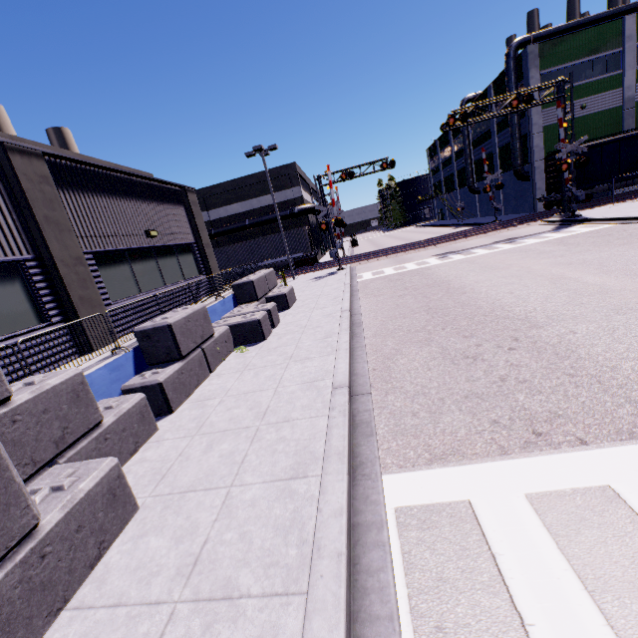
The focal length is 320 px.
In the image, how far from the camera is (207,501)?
4.09 meters

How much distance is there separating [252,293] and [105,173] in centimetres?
640

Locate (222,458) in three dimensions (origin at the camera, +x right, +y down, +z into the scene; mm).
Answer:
(-1484, 2146, 4922)

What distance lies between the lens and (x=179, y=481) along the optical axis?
4.61 m

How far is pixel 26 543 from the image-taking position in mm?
2980

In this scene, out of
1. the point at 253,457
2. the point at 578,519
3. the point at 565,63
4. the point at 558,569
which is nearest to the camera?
the point at 558,569

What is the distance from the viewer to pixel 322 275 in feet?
79.6

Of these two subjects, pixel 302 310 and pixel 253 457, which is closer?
pixel 253 457

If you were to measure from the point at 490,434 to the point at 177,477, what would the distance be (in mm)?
4557

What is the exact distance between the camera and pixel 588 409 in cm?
446

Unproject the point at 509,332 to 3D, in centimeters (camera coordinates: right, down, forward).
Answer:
(447, 32, 747)

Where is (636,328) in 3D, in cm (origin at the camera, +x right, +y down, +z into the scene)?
(626, 19, 629)

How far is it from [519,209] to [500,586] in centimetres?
4266

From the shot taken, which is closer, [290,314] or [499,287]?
[499,287]

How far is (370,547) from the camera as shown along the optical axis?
3.22 m

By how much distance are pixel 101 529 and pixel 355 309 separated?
1023 cm

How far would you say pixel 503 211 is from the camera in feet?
132

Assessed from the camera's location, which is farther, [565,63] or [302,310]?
[565,63]

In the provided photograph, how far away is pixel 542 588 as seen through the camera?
2.62m

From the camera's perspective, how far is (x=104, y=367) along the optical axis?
21.6 feet

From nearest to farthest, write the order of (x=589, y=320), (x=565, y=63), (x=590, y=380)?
(x=590, y=380)
(x=589, y=320)
(x=565, y=63)

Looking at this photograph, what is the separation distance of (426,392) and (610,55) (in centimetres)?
4240

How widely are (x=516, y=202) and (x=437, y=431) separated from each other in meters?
41.2
